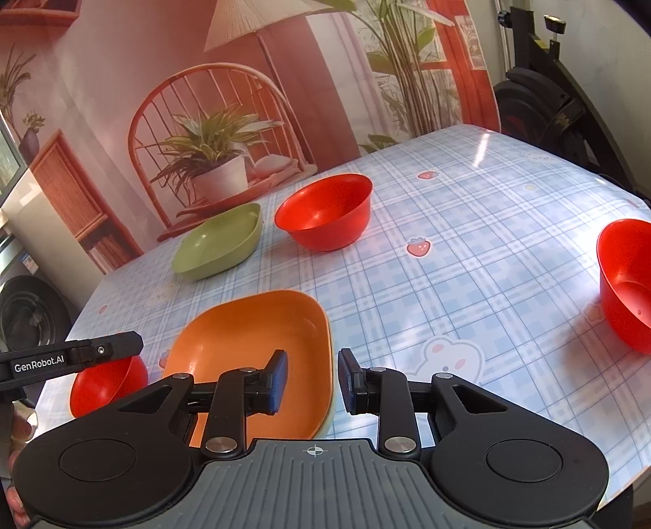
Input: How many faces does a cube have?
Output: Six faces
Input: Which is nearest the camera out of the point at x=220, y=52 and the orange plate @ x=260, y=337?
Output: the orange plate @ x=260, y=337
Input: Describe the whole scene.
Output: A black and grey gripper reaches over a table with a blue and white checked cover. Red bowls, a green dish and an orange square plate sit on it. Behind the table is a printed backdrop of a room with a chair and potted plants.
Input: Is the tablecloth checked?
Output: Yes, it is.
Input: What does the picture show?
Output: A gripper above a table set with colourful bowls and plates in front of a printed room scene.
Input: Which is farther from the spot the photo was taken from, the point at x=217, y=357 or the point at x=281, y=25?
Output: the point at x=281, y=25
